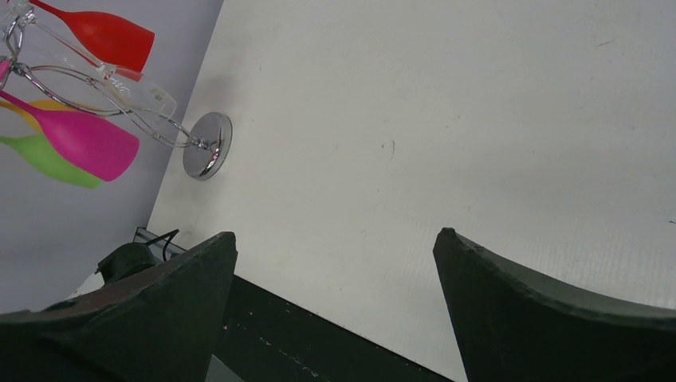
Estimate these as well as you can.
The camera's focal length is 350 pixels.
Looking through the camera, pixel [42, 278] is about 72.6 cm away.
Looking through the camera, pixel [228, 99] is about 73.8 cm away.
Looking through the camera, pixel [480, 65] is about 39.9 cm away.
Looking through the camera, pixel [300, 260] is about 48.9 cm away.
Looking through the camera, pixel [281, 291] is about 49.6 cm away.
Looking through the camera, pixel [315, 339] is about 43.8 cm away.
